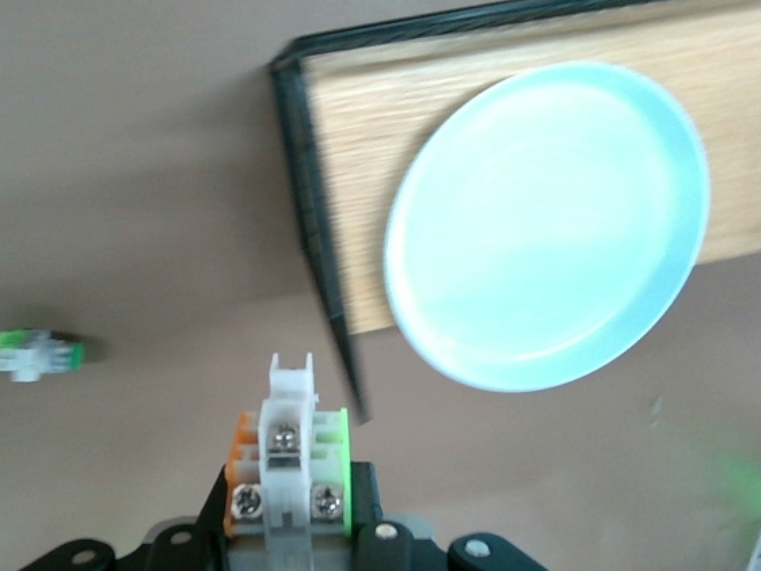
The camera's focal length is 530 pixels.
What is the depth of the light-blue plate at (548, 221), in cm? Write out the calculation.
Actual size ≈ 18.9 cm
Edge pixels: (419, 352), (673, 98)
Size in the image = sqrt((673 - 419)^2 + (352 - 98)^2) = 359 px
Distance from the camera = focal length * actual size / size in the image = 530 * 18.9 / 359 = 27.9 cm
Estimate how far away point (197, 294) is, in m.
0.460
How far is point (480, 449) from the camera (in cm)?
57.7
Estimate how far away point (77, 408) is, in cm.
48.7
